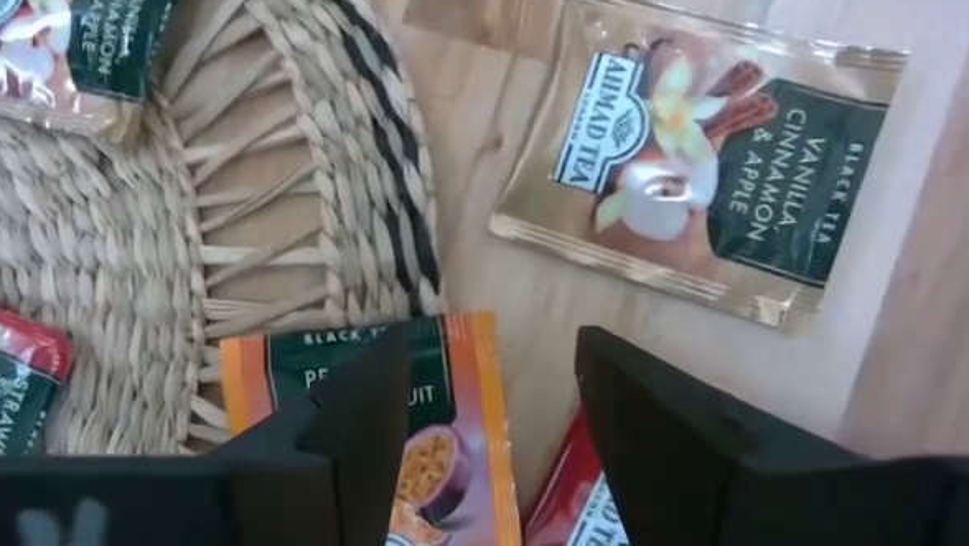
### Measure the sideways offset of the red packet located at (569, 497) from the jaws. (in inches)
right 0.8

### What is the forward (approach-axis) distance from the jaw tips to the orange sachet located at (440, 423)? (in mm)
9

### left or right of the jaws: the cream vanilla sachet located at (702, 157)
right

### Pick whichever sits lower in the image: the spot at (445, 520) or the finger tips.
the spot at (445, 520)

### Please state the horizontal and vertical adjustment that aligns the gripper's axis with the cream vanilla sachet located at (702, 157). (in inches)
right 2.0; up 1.3

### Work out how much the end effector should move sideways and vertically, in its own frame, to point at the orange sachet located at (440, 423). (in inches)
left 0.4; down 1.1

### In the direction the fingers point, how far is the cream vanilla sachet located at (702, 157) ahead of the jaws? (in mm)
30

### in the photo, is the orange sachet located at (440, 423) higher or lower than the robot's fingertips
lower

